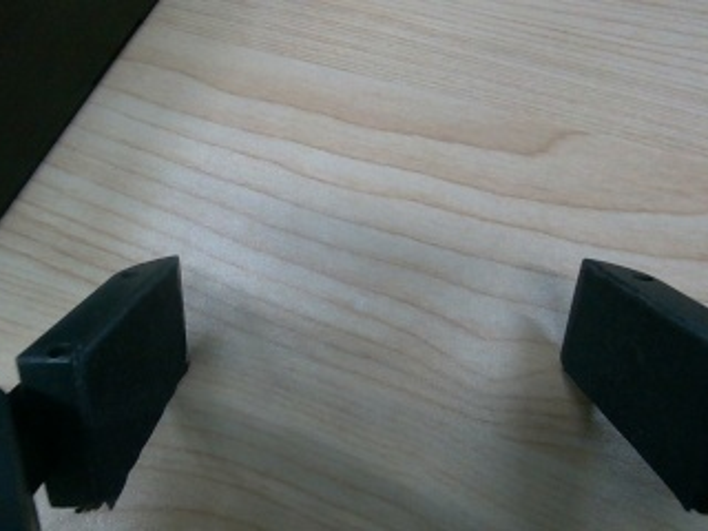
(1) In this picture, how far from the camera is the point at x=308, y=36? (in mm) Number only.
Solution: 147
(2) From this vantage point, how far off is the point at x=164, y=425? (in mm) Number only.
Solution: 93
(3) Compute the norm of the vector from the point at x=164, y=425 to the point at x=277, y=448. (in mm) Number only.
Solution: 23
